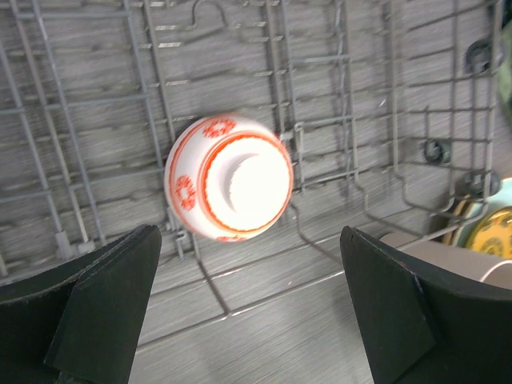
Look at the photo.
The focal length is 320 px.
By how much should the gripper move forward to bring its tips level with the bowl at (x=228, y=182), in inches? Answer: ~2.6 in
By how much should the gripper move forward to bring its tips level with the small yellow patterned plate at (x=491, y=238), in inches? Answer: ~5.6 in
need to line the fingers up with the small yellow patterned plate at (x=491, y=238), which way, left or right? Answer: Right
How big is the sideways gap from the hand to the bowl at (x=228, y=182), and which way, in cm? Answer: 1.6 cm left
